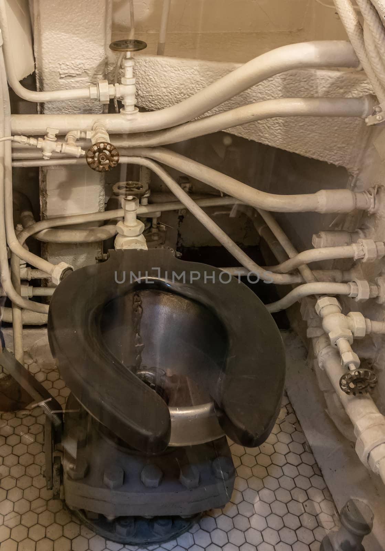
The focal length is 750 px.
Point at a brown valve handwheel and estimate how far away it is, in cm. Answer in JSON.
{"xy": [358, 382], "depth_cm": 129.0}
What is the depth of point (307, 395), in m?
1.581
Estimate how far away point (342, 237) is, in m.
1.441
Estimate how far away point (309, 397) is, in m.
1.578
